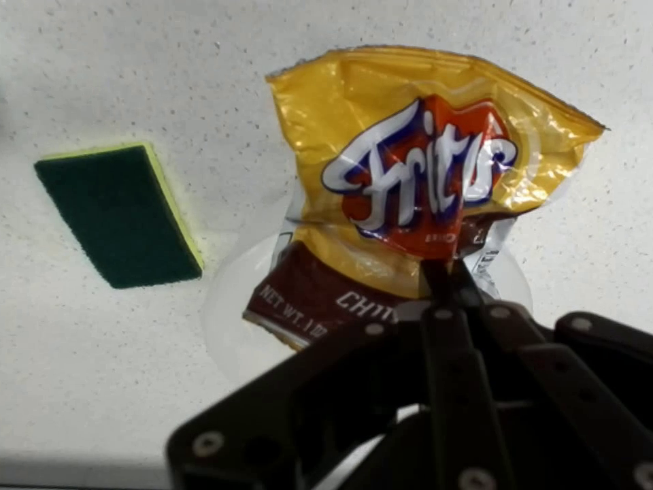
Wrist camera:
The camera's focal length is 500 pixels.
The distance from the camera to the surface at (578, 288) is 0.400 meters.
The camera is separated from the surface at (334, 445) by 0.111 meters.
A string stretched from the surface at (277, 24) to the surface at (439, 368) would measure 0.232 meters.
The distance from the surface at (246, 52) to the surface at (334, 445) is 0.233 meters.
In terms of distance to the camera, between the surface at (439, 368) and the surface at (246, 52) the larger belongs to the surface at (246, 52).
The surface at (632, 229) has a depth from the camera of 0.359 meters.
